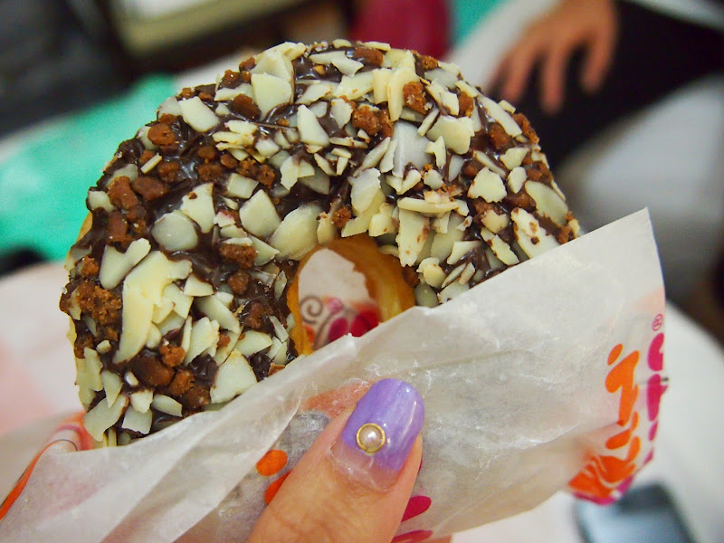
Q: What's the distance to the sliced almond topping at (145, 300) from the camera position?
A: 14.7 centimeters
Q: Could you tell me how long the sliced almond topping at (145, 300) is in the real world?
A: 1.9 centimeters
Q: How far is the donut at (284, 203) to the sliced almond topping at (145, 300)?
A: 2.8 centimeters
Q: Please report the distance between the lens and the donut at (284, 203).
A: 15.6 centimeters
